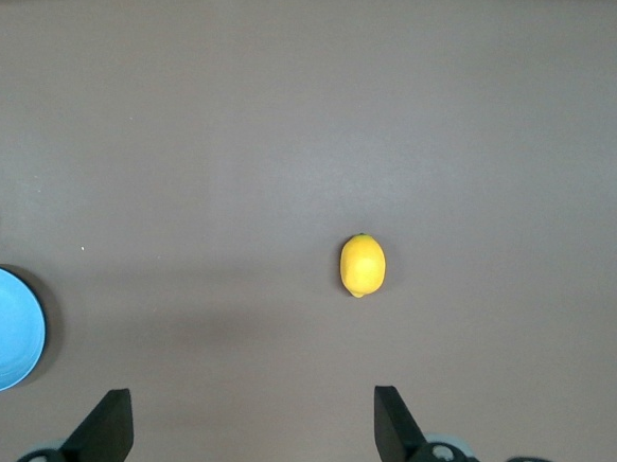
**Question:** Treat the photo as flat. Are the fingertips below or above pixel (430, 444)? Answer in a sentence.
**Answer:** The fingertips appear above pixel (430, 444) in the photo.

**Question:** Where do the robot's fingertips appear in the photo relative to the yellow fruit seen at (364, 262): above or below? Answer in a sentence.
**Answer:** In the photo, the robot's fingertips are below the yellow fruit seen at (364, 262).

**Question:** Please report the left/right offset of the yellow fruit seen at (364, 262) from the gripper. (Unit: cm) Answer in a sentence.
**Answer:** The sideways correction needed to align the end effector with the yellow fruit seen at (364, 262) is 13.2 cm to the right.

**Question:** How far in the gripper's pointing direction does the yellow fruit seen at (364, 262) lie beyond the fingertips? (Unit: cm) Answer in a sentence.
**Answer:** The axial distance from the jaws to the yellow fruit seen at (364, 262) is 41.0 cm.

